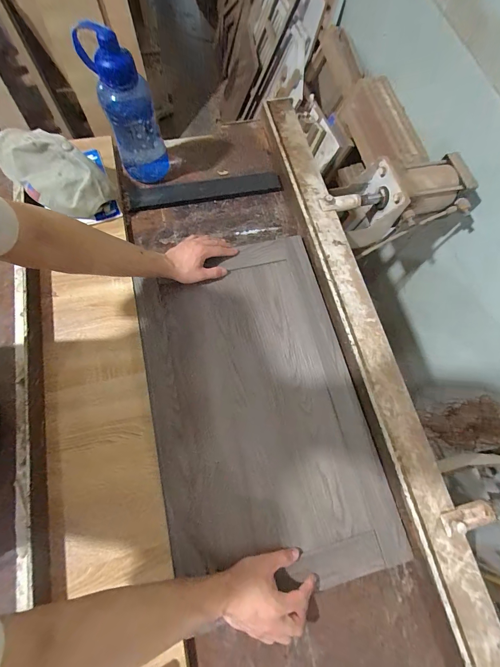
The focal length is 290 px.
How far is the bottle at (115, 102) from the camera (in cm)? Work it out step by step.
Endpoints: (89, 19), (157, 183)
Actual size ≈ 35.6 cm
Apparent size = √((157 - 89)² + (183 - 19)²) = 178 px
Distance from the camera = focal length · actual size / apparent size = 290 · 35.6 / 178 = 58.0 cm
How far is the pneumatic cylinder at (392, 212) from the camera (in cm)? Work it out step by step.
Endpoints: (342, 227), (471, 172)
Actual size ≈ 35.8 cm
Apparent size = √((471 - 342)² + (227 - 172)²) = 140 px
Distance from the camera = focal length · actual size / apparent size = 290 · 35.8 / 140 = 74.2 cm
